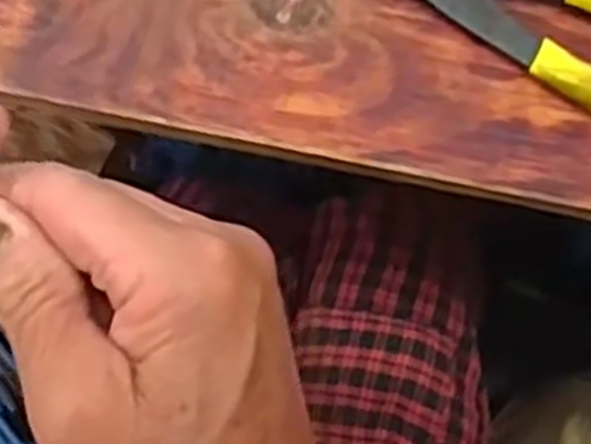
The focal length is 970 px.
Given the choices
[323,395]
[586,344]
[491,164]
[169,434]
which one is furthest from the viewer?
[586,344]

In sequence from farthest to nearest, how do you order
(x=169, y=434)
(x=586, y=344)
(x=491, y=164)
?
1. (x=586, y=344)
2. (x=491, y=164)
3. (x=169, y=434)

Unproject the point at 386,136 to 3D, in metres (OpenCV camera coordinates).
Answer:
(0.033, -0.031, 0.358)

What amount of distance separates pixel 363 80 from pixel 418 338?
0.735 ft

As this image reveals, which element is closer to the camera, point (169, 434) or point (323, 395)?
point (169, 434)

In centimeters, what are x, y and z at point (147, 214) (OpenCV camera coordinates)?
(-3.6, -0.2, 23.6)

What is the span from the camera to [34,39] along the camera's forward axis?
0.372 metres

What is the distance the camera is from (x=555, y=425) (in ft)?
2.834

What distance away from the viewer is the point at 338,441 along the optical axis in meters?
0.537

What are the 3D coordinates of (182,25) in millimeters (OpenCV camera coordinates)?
(-42, -73, 375)

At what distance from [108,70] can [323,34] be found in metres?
0.081

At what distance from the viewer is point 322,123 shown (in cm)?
36.2

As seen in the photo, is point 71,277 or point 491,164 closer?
point 71,277

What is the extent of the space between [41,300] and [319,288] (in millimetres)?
368

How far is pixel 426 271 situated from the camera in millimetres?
585

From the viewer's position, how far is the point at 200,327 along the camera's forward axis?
0.739 ft

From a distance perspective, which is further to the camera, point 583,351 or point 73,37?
point 583,351

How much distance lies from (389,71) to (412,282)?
0.230 m

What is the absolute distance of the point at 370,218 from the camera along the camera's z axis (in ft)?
1.949

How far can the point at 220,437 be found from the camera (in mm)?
223

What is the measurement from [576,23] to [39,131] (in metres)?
0.495

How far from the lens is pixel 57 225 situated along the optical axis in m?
0.237

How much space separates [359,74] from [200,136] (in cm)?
6.3
